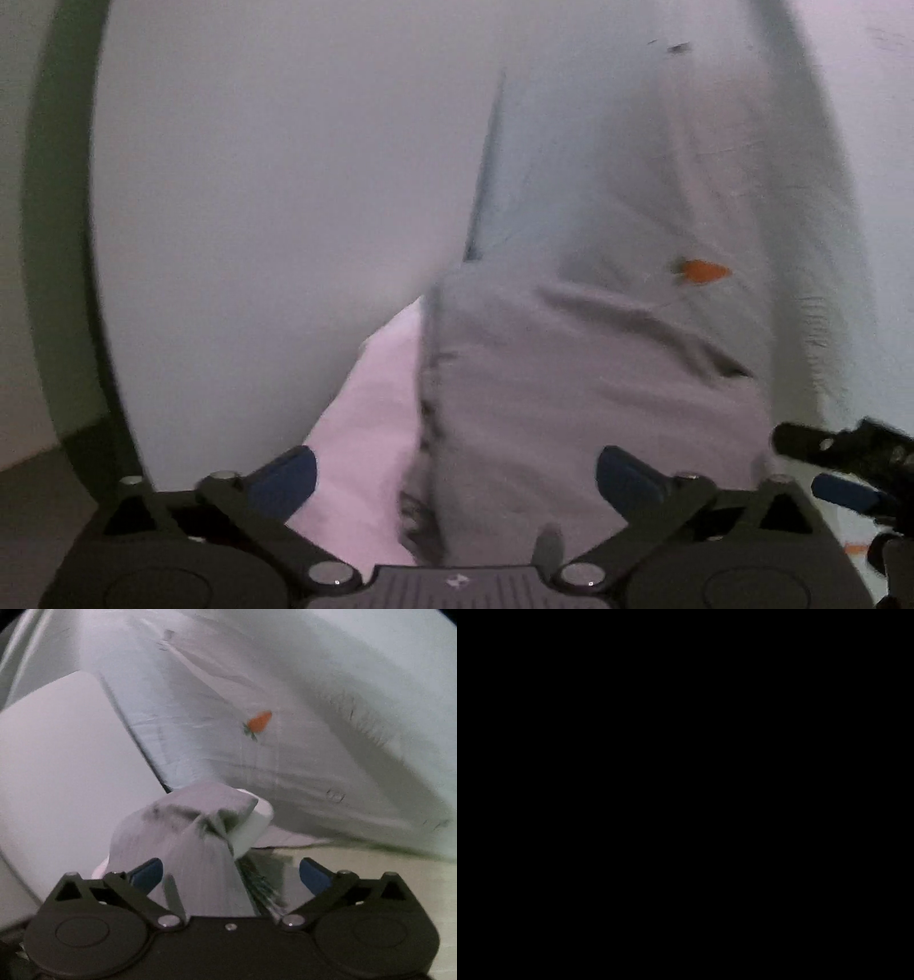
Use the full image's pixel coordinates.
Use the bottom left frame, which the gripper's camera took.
Let me know the depth of the spot at (127, 706). 0.41 m
Let me know the depth of the carrot-print sheet at (314, 709). 0.26 m
Let me know the depth of the spot at (97, 811). 0.38 m
Let me know the depth of the spot at (70, 824). 0.34 m
Let me know the depth of the spot at (360, 865). 0.34 m
Let me know the depth of the spot at (72, 902). 0.05 m
Give me the depth of the spot at (65, 824). 0.33 m
